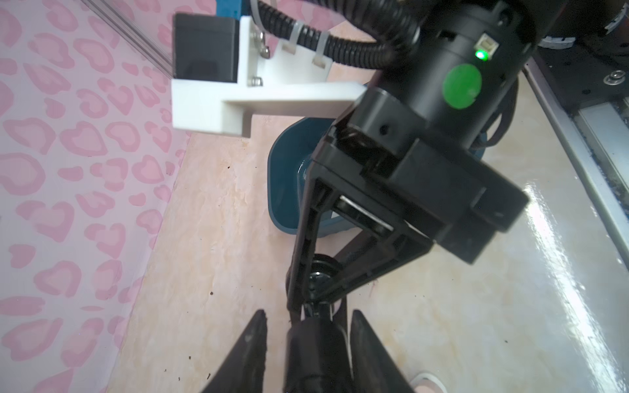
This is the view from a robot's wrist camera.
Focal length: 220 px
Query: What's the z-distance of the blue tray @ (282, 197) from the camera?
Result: 0.317 m, roughly.
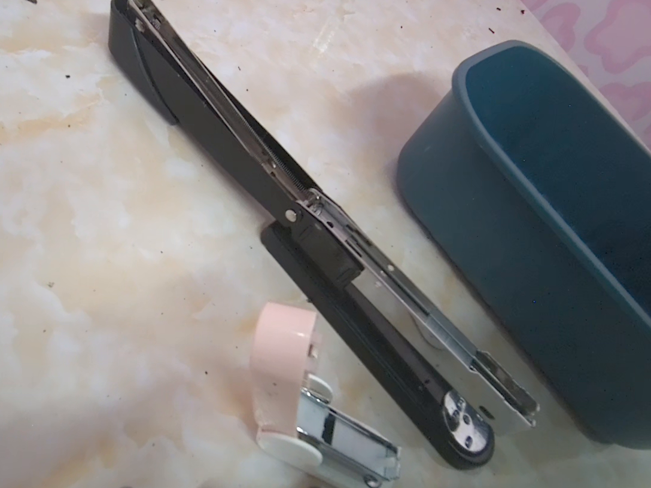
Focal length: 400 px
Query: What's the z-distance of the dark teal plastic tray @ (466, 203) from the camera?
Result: 0.261 m, roughly.
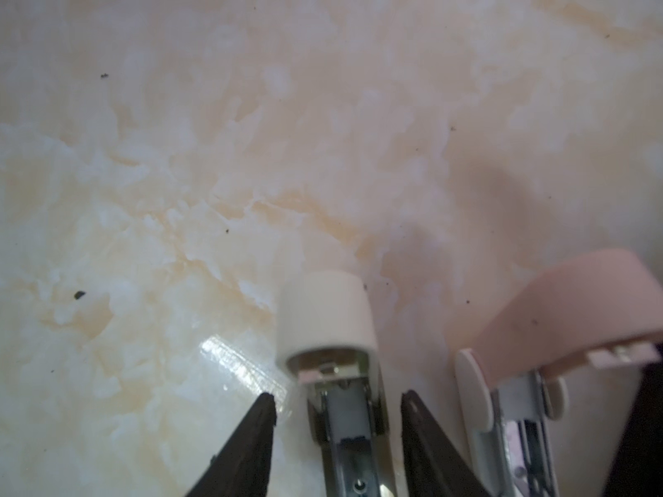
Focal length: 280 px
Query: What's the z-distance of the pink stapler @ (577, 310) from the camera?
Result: 0.054 m, roughly.
